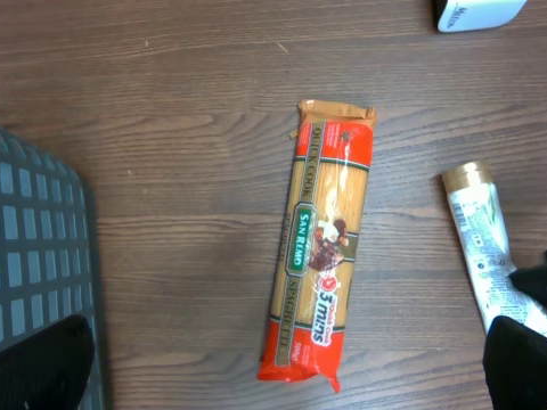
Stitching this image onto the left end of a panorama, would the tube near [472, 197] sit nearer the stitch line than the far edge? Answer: yes
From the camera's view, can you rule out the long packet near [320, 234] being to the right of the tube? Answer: yes
